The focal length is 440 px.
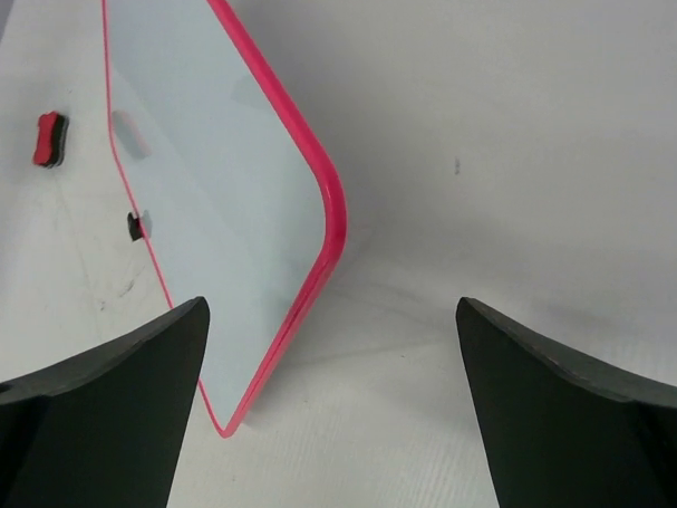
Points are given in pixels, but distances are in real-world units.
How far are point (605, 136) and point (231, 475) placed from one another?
0.379 m

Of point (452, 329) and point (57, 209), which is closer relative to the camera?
point (452, 329)

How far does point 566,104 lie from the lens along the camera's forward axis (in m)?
0.299

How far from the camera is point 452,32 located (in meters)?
0.346

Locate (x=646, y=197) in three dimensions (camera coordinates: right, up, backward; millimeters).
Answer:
(190, 35, -267)

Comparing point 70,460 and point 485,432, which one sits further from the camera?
point 485,432

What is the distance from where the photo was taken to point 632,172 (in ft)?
0.896

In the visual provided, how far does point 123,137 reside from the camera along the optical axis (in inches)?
16.62

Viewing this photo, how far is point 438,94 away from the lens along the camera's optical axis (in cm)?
34.0

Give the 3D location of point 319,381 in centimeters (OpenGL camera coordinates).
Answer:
(-1.5, -10.0, -34.1)

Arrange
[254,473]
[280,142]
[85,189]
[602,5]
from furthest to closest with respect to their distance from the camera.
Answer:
[85,189] > [254,473] > [602,5] > [280,142]

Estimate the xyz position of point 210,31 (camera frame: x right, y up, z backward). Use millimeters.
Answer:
(-58, 100, -196)

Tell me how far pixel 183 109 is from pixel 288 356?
0.205 metres

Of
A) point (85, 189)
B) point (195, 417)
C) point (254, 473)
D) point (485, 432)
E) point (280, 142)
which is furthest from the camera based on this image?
point (85, 189)

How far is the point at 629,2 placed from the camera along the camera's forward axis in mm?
296

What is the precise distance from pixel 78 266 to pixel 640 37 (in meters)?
0.572

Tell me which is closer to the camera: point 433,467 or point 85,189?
point 433,467

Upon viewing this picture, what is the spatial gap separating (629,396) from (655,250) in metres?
0.240

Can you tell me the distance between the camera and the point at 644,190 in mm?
269

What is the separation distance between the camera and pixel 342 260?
352mm

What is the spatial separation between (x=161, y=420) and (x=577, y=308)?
25.4 cm

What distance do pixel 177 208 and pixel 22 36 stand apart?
2.037 ft

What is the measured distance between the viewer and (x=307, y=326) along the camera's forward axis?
1.167ft
